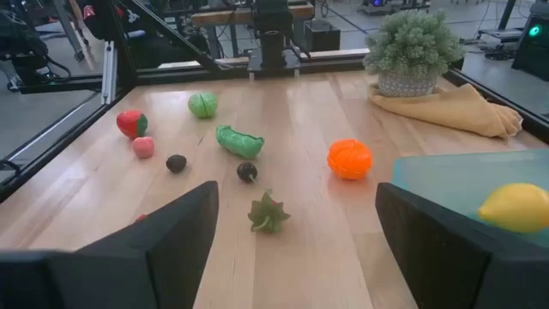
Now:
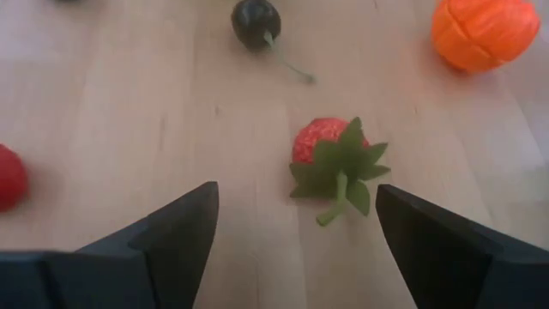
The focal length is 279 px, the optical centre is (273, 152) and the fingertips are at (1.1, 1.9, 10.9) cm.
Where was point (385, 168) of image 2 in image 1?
[288, 215]
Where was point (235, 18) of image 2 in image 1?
[238, 170]
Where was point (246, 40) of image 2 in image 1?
[243, 178]
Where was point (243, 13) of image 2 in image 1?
[240, 168]
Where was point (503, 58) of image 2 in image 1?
[355, 170]
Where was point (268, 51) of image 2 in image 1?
[253, 182]
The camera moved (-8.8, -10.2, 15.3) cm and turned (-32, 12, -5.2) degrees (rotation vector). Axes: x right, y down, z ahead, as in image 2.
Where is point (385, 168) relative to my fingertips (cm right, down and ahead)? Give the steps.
In image 1: (288, 215)
Lens distortion: small
Corrected for the turn = (288, 215) rotated by (32, -12, 5.2) degrees = (229, 52)
Parallax in x = 229 - 385 = -156 px
Pixels from centre = 229 - 273 = -44 px
Depth = (focal length * move right - pixels from centre * move ahead) / parallax = (279 * (-8.8) - (-44) * 15.3) / (-156) = (-2455.2 - (-673.2)) / (-156) = -1782 / (-156) = 11.4 cm
Right of the camera = (x - centre x) * depth / focal length = (385 - 273) * 11.4 / 279 = 4.6 cm
Down from the camera = (y - centre y) * depth / focal length = (168 - 152) * 11.4 / 279 = 0.7 cm
From the fingertips = (right, down, depth) - fingertips = (4.6, 0.7, 11.4) - (1.1, 1.9, 10.9) = (3.5, -1.2, 0.5) cm
Is that point where the fingertips would close? maybe
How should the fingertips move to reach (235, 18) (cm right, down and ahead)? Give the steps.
In image 1: (238, 170)
Lens distortion: small
Corrected for the turn = (238, 170) rotated by (32, -12, 5.2) degrees = (171, -10)
Parallax in x = 171 - 235 = -64 px
Pixels from centre = 171 - 273 = -102 px
Depth = (focal length * move right - pixels from centre * move ahead) / parallax = (279 * (-8.8) - (-102) * 15.3) / (-64) = (-2455.2 - (-1560.6)) / (-64) = -894.6 / (-64) = 14.0 cm
Right of the camera = (x - centre x) * depth / focal length = (235 - 273) * 14.0 / 279 = -1.9 cm
Down from the camera = (y - centre y) * depth / focal length = (18 - 152) * 14.0 / 279 = -6.7 cm
From the fingertips = (right, down, depth) - fingertips = (-1.9, -6.7, 14.0) - (1.1, 1.9, 10.9) = (-3.0, -8.6, 3.1) cm
Is that point where the fingertips would close? no
